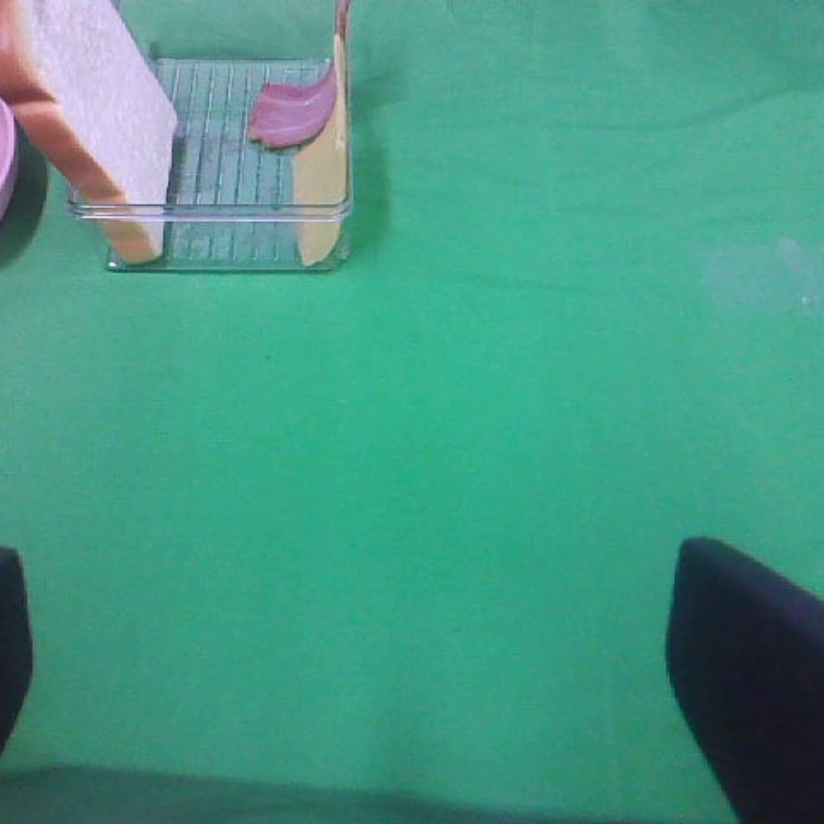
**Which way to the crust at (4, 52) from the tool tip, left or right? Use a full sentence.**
The crust at (4, 52) lies to the gripper's left.

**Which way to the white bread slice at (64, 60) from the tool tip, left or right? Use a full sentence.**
The white bread slice at (64, 60) lies to the gripper's left.

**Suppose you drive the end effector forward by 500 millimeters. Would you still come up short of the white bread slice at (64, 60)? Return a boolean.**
false

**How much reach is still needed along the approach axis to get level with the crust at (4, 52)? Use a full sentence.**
Only counting the approach direction, the crust at (4, 52) is forward of the fingertip plane by 261 millimeters.

